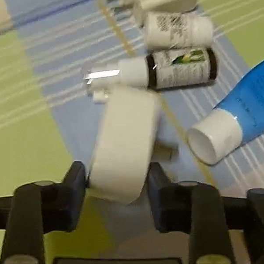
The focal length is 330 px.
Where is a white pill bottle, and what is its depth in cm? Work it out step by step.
Pixel: (179, 29)
Edges: (142, 31), (213, 31)
Size in the image = 213 - 142 = 71 px
Physical size ≈ 5.0 cm
Distance from the camera = focal length × physical size / size in the image = 330 × 5.0 / 71 = 23.2 cm
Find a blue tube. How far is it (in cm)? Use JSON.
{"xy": [263, 95], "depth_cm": 20.5}
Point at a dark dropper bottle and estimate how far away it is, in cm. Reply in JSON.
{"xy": [170, 70], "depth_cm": 20.8}
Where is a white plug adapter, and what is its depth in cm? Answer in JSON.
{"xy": [126, 139], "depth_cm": 14.9}
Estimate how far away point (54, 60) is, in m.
0.233
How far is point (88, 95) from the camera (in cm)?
22.1
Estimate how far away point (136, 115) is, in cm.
15.5
